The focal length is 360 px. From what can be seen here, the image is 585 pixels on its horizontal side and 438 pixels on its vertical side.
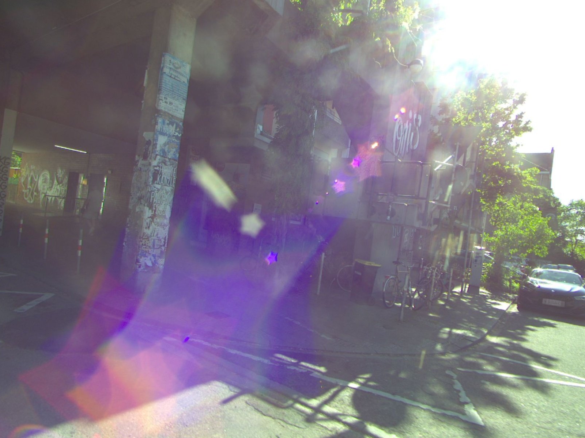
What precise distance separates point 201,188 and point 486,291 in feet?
39.5

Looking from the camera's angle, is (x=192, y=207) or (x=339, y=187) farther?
(x=192, y=207)

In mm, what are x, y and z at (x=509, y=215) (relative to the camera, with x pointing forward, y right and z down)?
(29254, 17633, -223)

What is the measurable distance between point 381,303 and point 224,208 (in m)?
6.42

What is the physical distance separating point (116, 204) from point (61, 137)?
350cm

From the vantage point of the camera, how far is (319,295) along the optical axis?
802 cm

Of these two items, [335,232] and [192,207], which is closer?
[335,232]

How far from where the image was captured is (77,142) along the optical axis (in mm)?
14633

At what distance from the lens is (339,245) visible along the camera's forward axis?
11038 mm

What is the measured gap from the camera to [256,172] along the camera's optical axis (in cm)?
1211

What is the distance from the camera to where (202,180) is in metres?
13.1

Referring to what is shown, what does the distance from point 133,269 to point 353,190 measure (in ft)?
15.3

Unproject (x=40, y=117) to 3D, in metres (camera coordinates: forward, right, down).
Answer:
(10.95, -7.59, -2.95)

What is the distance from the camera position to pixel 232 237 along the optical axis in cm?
1205

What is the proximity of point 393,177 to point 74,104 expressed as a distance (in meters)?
10.4

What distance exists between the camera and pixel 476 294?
13240 millimetres

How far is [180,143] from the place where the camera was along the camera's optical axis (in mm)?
6228

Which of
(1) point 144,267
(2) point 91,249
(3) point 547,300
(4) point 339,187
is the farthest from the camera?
(3) point 547,300

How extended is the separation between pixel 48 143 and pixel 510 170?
65.5 feet

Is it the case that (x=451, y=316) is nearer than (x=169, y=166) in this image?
No

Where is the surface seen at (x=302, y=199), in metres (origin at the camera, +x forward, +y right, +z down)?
(8.05, 0.22, -0.42)

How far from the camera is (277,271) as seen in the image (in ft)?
25.9

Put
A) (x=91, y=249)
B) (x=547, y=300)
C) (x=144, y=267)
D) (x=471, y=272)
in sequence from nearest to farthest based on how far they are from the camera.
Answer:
(x=144, y=267) < (x=91, y=249) < (x=547, y=300) < (x=471, y=272)
